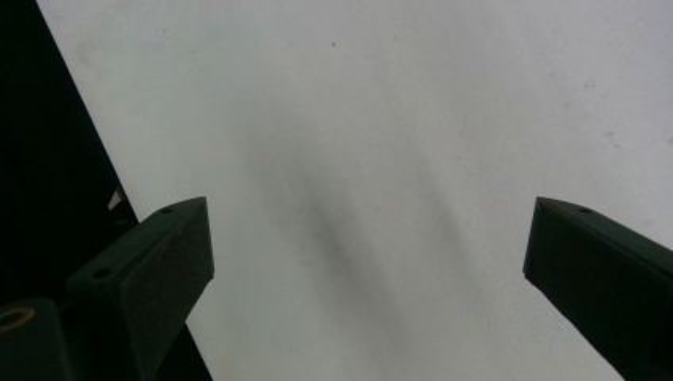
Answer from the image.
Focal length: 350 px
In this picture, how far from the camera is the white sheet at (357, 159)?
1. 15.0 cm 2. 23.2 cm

1

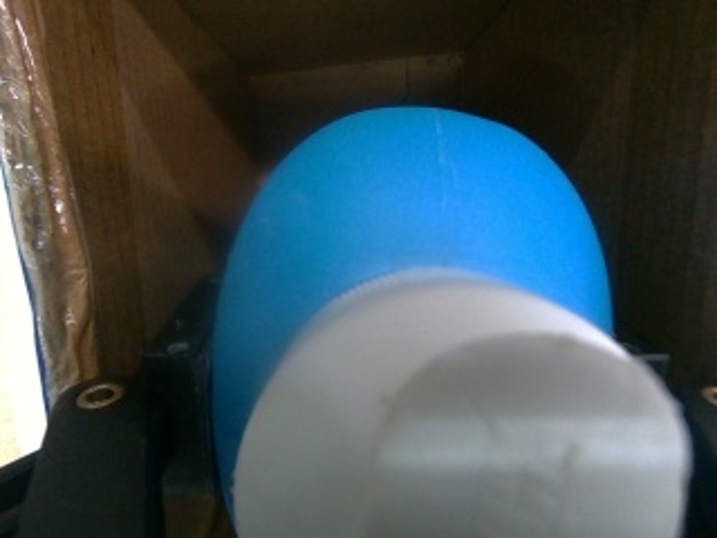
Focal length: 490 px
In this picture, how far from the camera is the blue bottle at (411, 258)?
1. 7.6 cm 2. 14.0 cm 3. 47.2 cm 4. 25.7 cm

1

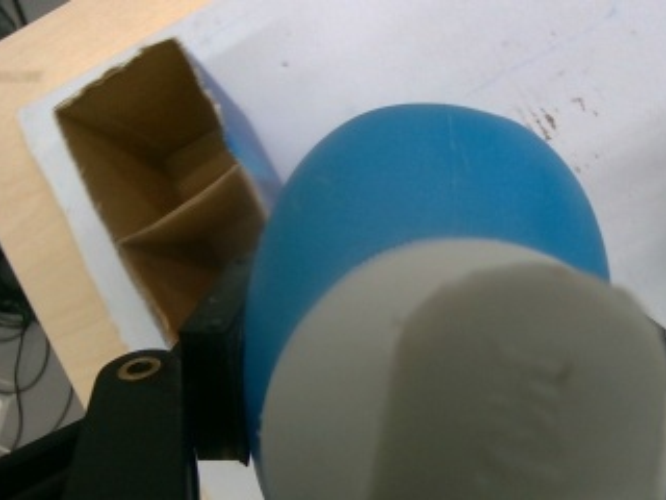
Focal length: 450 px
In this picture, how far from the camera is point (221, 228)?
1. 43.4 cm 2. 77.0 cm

1

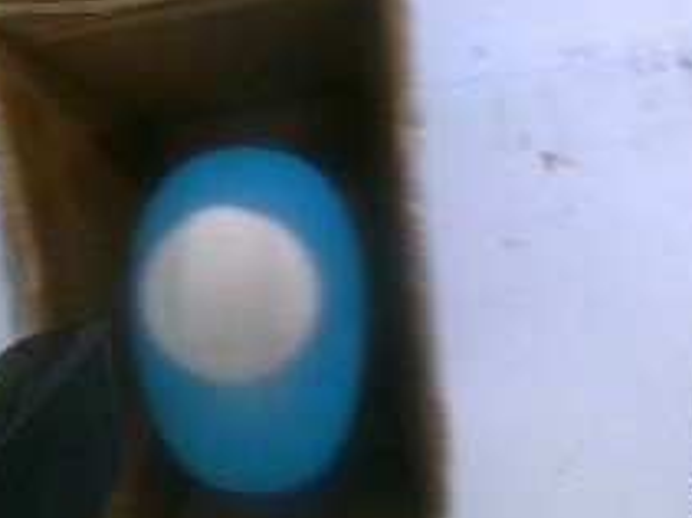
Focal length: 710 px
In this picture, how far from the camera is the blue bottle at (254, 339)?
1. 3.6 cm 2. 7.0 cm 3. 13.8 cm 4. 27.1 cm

3

